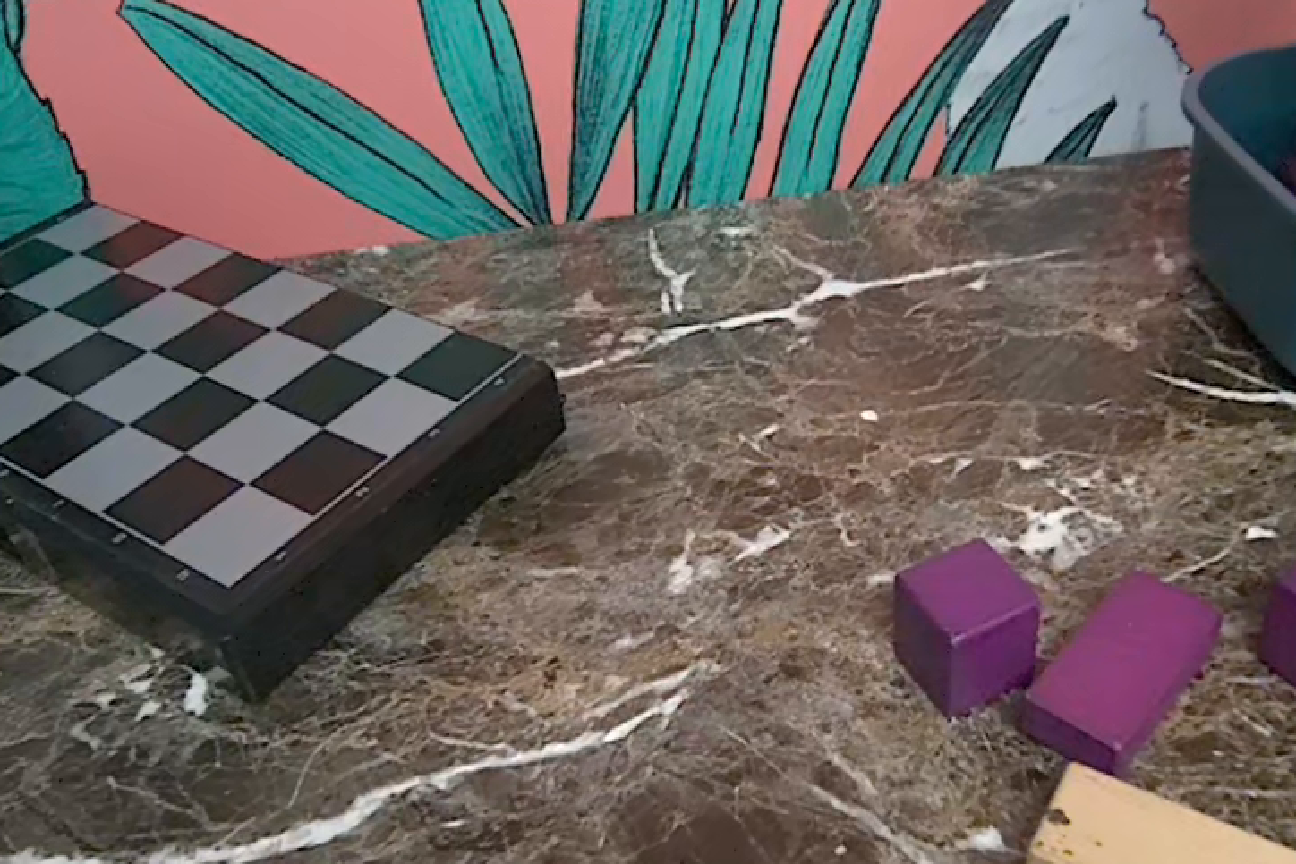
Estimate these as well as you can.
Input: the purple cube at <965, 614> broader than 7 centimeters
A) Yes B) No
Output: B
Input: camera to the purple cube at <965, 614> distance pls
A) 50.9 centimeters B) 19.8 centimeters C) 31.7 centimeters
Output: C
